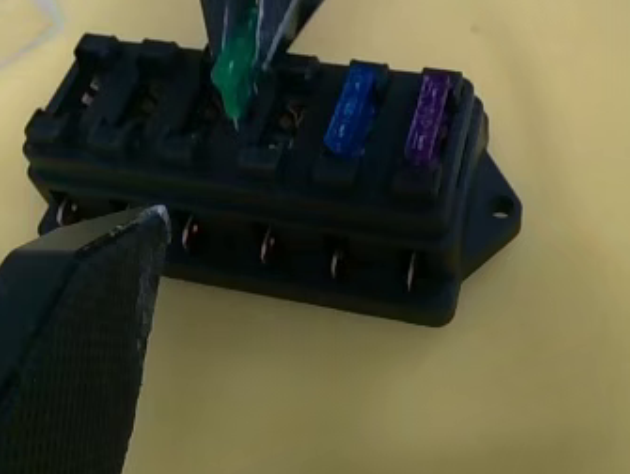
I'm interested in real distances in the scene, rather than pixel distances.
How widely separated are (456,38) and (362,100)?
0.182ft

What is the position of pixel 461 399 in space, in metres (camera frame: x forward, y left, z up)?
(0.137, -0.027, -0.030)

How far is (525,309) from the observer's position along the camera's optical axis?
0.14 meters

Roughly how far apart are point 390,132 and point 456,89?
0.050 feet

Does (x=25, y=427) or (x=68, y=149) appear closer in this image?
(x=25, y=427)

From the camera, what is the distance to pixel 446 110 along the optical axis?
0.463ft

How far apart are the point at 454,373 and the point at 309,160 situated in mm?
49

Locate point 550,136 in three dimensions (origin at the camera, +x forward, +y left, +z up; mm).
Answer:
(164, -53, 23)

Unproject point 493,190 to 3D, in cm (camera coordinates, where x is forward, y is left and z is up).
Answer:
(15.6, -3.8, 1.0)

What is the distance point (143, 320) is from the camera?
0.309 ft

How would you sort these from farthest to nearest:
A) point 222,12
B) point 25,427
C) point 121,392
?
point 222,12, point 121,392, point 25,427

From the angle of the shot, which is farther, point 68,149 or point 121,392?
point 68,149

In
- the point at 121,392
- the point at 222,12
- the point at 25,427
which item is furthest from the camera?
the point at 222,12

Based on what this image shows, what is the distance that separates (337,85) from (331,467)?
0.07 m

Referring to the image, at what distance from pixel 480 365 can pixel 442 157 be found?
4.0cm

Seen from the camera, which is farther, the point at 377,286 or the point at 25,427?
the point at 377,286

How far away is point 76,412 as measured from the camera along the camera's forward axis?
73 mm

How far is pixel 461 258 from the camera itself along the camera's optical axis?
0.490 feet

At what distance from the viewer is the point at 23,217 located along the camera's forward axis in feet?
0.60

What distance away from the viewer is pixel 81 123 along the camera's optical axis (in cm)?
16.0

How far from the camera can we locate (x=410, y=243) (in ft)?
0.46

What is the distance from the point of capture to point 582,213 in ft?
0.50

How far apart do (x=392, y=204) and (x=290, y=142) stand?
0.98 inches
